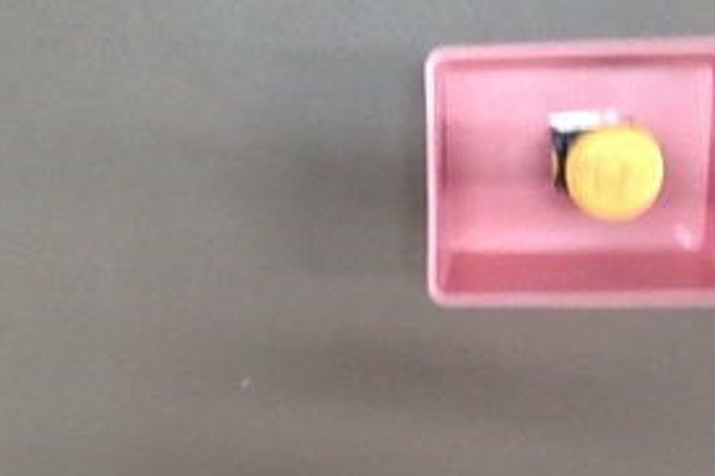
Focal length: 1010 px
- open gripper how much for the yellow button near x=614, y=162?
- roughly 3.9 cm
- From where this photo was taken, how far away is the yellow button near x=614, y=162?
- Estimated at 41.0 cm.
